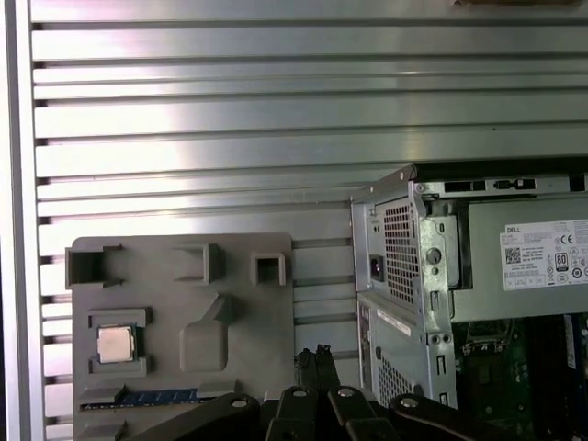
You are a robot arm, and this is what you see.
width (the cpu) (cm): 3.4
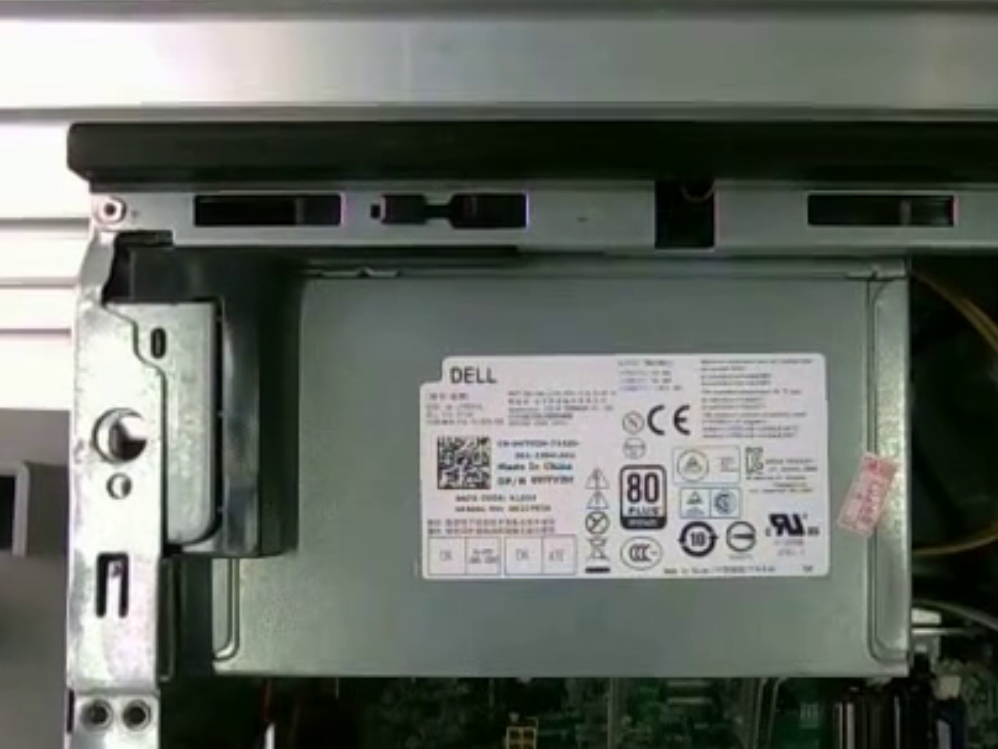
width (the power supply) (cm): 7.7
